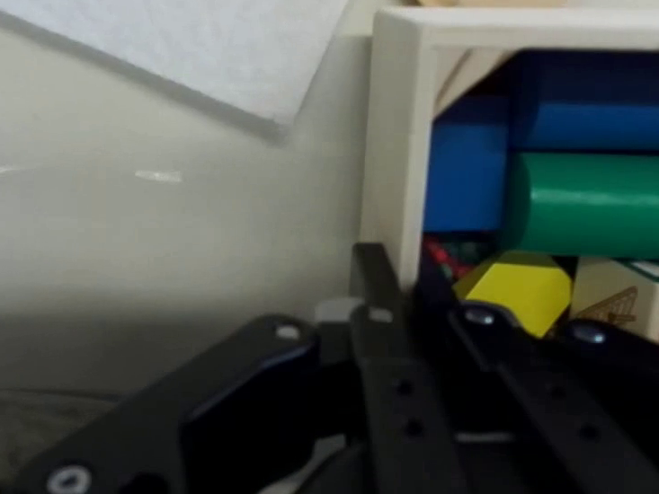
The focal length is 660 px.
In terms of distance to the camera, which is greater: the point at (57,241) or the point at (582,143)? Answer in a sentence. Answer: I'd go with the point at (57,241).
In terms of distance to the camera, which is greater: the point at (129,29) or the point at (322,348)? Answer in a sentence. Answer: I'd go with the point at (129,29).
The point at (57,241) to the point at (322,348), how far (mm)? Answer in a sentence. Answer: They're about 127 millimetres apart.
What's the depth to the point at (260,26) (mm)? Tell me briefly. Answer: 191 millimetres, roughly.
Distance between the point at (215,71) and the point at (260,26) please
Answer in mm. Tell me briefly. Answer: Around 19 millimetres.
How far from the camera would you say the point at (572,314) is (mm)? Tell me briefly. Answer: Close to 201 millimetres.
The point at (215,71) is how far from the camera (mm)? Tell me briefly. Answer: Around 196 millimetres.
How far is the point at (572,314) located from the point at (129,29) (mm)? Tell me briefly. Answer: Best guess: 154 millimetres.
